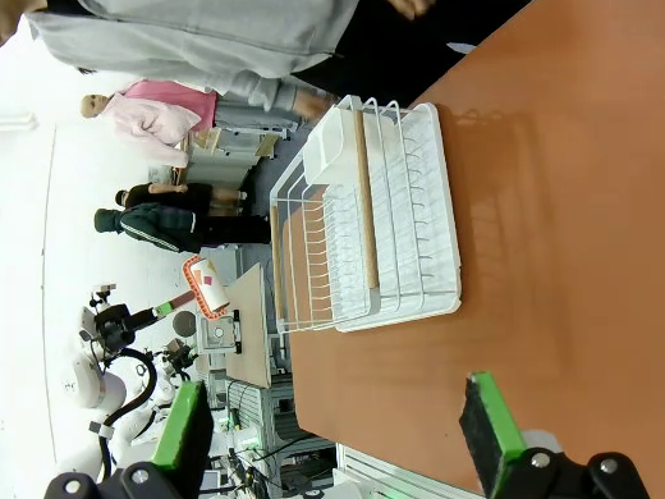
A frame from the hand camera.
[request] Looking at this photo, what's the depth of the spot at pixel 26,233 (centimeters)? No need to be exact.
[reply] Approximately 318 cm.
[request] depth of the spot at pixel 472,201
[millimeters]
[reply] Approximately 638 mm.
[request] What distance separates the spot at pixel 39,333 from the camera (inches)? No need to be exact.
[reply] Approximately 120 in.
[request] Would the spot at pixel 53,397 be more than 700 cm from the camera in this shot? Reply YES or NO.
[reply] NO.
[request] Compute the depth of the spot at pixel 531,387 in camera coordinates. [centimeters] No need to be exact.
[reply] Approximately 52 cm.
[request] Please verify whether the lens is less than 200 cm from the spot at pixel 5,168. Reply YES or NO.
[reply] NO.
